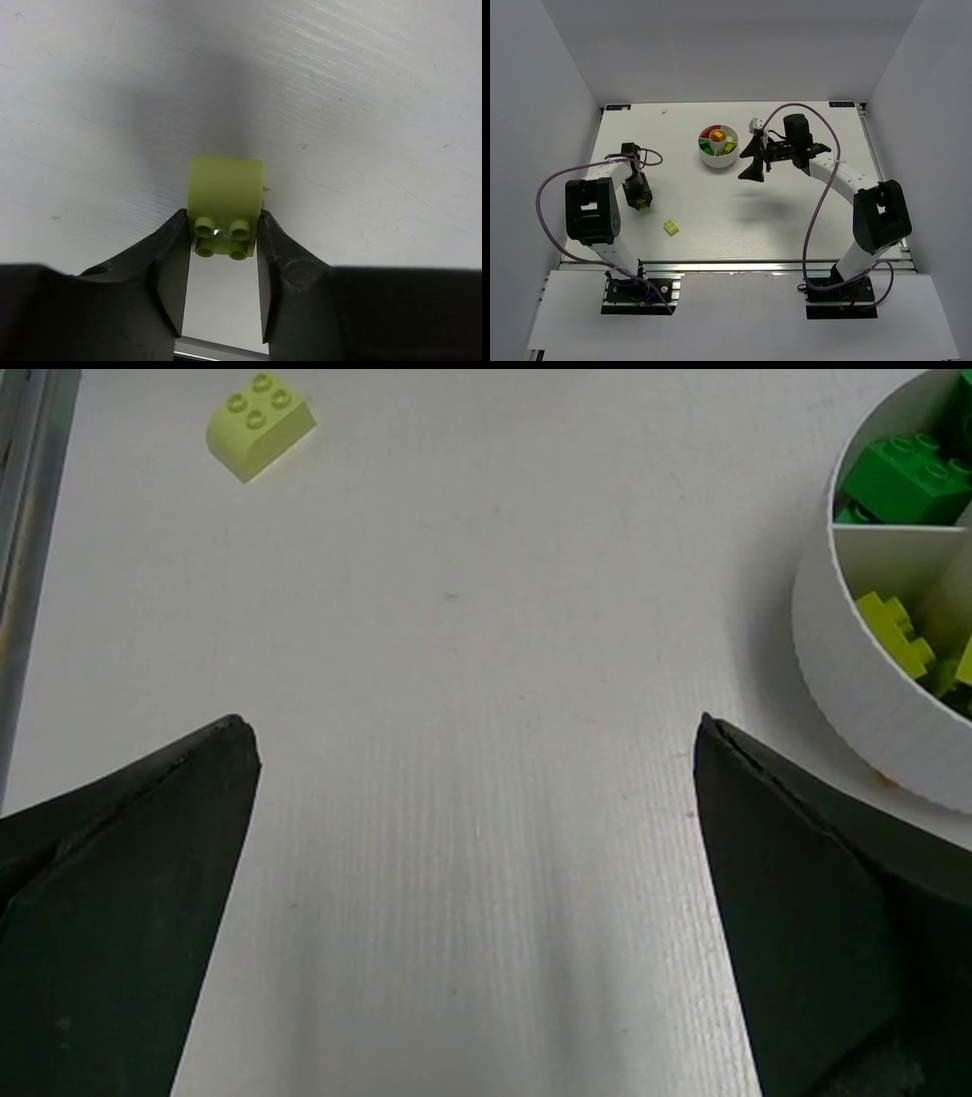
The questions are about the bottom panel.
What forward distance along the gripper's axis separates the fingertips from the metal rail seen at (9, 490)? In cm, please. I'd say 25.1 centimetres.
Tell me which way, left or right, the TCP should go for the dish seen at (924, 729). Right, that's it.
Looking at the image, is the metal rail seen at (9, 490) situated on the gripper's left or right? Left, judging by the image.
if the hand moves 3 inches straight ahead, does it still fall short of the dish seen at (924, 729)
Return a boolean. False
